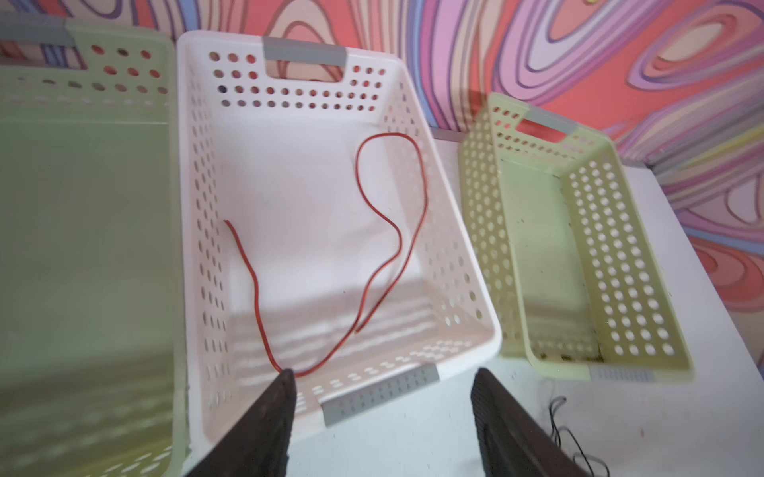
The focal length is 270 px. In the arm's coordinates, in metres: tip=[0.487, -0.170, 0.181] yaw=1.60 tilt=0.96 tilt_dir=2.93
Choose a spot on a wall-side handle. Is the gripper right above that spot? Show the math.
Wall-side handle: pixel (279, 48)
Spot straight below the gripper: (322, 380)
Offset right in the image ≈ -0.073 m
Offset up in the image ≈ 0.261 m
Image right, in the arm's axes = (cos(yaw), sin(yaw)) = (cos(1.60), sin(1.60)) = (-0.029, 1.000)
Image up, in the arm's axes = (-sin(yaw), cos(yaw)) = (-1.000, -0.029)
Move = offset right × image right + offset up × image up = -0.073 × (-0.029, 1.000) + 0.261 × (-1.000, -0.029) = (-0.259, -0.081) m
New position = tip + move = (0.487, -0.170) + (-0.259, -0.081) = (0.228, -0.251) m
Distance to move = √((-0.259)² + (-0.081)²) = 0.271 m
Lined up (within 0.02 m)? 0.271 ≥ 0.02, so no
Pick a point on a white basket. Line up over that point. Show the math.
White basket: pixel (266, 159)
Spot straight below the gripper: (322, 380)
Offset right in the image ≈ -0.077 m
Offset up in the image ≈ 0.199 m
Image right, in the arm's axes = (cos(yaw), sin(yaw)) = (cos(1.60), sin(1.60)) = (-0.029, 1.000)
Image up, in the arm's axes = (-sin(yaw), cos(yaw)) = (-1.000, -0.029)
Move = offset right × image right + offset up × image up = -0.077 × (-0.029, 1.000) + 0.199 × (-1.000, -0.029) = (-0.197, -0.083) m
New position = tip + move = (0.487, -0.170) + (-0.197, -0.083) = (0.290, -0.253) m
Distance to move = √((-0.197)² + (-0.083)²) = 0.214 m
Lined up before the move (within 0.02 m)? 0.214 ≥ 0.02, so no
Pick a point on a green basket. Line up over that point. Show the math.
Green basket: pixel (561, 244)
Spot straight below the gripper: (322, 380)
Offset right in the image ≈ 0.326 m
Offset up in the image ≈ 0.158 m
Image right, in the arm's axes = (cos(yaw), sin(yaw)) = (cos(1.60), sin(1.60)) = (-0.029, 1.000)
Image up, in the arm's axes = (-sin(yaw), cos(yaw)) = (-1.000, -0.029)
Move = offset right × image right + offset up × image up = 0.326 × (-0.029, 1.000) + 0.158 × (-1.000, -0.029) = (-0.167, 0.321) m
New position = tip + move = (0.487, -0.170) + (-0.167, 0.321) = (0.320, 0.151) m
Distance to move = √((-0.167)² + 0.321²) = 0.362 m
Lined up before the move (within 0.02 m)? 0.362 ≥ 0.02, so no
